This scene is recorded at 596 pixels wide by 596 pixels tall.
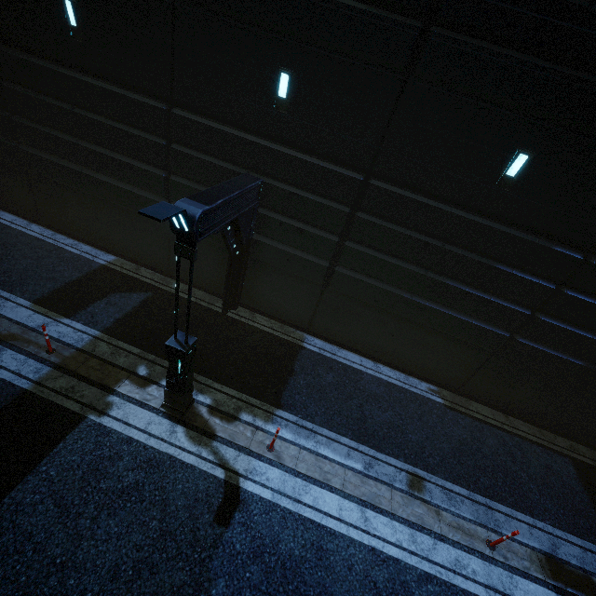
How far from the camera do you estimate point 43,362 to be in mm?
7828

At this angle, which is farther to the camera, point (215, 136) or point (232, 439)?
point (215, 136)

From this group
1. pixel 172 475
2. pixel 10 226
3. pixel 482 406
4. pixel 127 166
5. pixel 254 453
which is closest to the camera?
pixel 172 475

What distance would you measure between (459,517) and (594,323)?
6457 mm

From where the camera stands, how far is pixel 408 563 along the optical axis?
6.44 metres

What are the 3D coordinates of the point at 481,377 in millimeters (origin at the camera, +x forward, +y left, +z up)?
(10500, -6480, -2805)

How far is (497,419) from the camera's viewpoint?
10.5 m

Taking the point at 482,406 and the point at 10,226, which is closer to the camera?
the point at 482,406

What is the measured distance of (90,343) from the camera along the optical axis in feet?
28.3

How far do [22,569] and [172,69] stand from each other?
37.2 ft

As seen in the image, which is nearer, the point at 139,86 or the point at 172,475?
the point at 172,475

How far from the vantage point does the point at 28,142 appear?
1032cm

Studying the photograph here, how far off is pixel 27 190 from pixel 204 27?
31.8 ft

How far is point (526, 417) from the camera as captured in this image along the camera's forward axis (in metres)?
10.9

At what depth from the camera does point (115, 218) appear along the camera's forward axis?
37.0 feet

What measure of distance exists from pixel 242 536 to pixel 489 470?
7322 millimetres

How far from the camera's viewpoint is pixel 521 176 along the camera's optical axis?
23.8ft

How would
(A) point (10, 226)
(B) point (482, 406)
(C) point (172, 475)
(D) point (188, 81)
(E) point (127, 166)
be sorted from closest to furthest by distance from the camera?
1. (C) point (172, 475)
2. (D) point (188, 81)
3. (E) point (127, 166)
4. (B) point (482, 406)
5. (A) point (10, 226)

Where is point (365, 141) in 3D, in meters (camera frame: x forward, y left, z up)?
(7.75, -1.76, 4.08)

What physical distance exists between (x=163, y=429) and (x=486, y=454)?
31.1 feet

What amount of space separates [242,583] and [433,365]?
8.44m

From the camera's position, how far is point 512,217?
7.74 meters

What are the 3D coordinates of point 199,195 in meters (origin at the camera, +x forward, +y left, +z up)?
(6.58, 2.17, 2.27)
